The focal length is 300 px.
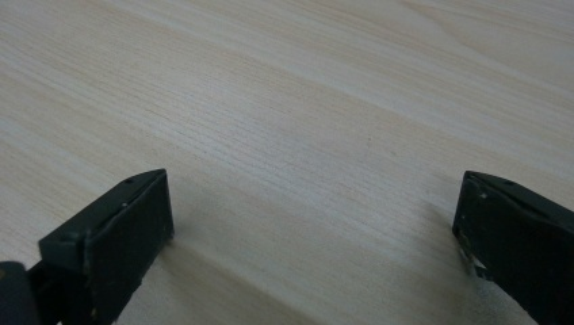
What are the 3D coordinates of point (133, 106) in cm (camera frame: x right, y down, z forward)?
(-6.3, -2.3, 12.1)

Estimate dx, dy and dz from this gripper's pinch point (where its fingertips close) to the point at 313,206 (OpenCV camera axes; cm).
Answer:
(0.0, 0.9, -1.0)

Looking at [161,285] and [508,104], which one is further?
[508,104]

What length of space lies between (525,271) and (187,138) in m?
0.11

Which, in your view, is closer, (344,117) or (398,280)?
(398,280)

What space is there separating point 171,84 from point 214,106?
0.02 metres

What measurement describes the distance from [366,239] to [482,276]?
0.122 feet

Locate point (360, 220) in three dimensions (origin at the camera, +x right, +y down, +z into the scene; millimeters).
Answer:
(25, 20, 100)

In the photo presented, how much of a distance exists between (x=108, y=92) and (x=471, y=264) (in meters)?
0.15

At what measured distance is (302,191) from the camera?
0.343 feet

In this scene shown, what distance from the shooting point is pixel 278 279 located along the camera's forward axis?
92mm

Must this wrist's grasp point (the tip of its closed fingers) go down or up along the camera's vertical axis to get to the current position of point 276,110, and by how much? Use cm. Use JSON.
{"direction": "up", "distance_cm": 2.8}

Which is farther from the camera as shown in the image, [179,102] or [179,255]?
[179,102]

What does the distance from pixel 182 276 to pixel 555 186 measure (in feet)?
0.44

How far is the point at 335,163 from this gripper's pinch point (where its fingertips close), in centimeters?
1.1

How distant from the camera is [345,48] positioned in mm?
136

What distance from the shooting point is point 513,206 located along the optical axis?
0.07 m

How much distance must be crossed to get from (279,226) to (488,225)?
59mm

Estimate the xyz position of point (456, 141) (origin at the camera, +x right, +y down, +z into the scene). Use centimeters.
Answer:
(6.6, -0.8, 11.4)

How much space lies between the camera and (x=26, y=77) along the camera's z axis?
128 millimetres

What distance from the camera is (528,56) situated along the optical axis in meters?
0.13

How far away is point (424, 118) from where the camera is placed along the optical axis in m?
0.12

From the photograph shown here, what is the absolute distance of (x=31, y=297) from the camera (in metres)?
0.04

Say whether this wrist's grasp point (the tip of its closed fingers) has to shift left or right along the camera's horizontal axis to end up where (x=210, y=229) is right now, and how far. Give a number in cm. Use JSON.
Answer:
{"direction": "left", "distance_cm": 3.4}

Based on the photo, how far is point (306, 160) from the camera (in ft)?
0.36
